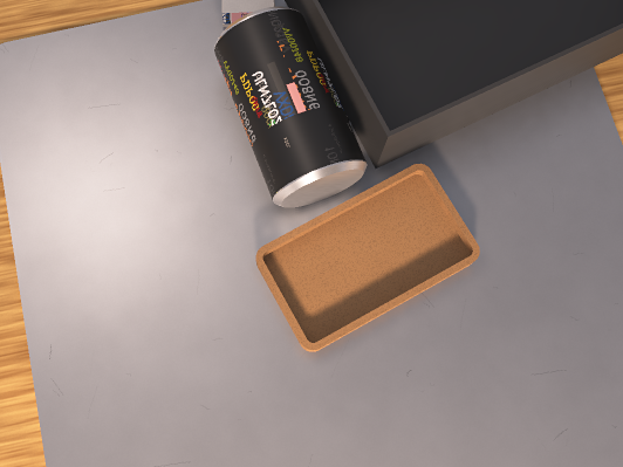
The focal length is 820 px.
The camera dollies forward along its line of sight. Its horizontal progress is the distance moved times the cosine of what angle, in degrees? 77 deg.
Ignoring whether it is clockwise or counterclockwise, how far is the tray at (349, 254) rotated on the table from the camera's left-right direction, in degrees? 29 deg.
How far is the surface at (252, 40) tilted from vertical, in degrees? 72 deg.
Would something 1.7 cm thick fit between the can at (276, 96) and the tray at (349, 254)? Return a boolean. False
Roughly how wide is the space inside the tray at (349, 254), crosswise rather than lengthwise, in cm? 6.7 cm.
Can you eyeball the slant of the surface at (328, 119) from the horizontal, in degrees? 30 deg.
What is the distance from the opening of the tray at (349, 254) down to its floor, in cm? 1.0 cm.
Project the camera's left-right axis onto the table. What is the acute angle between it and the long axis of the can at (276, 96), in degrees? 69 deg.
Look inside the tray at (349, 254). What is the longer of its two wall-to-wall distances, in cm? 12.5 cm.
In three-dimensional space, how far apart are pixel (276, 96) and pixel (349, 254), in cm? 11.9 cm.
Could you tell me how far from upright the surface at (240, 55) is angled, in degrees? 52 deg.
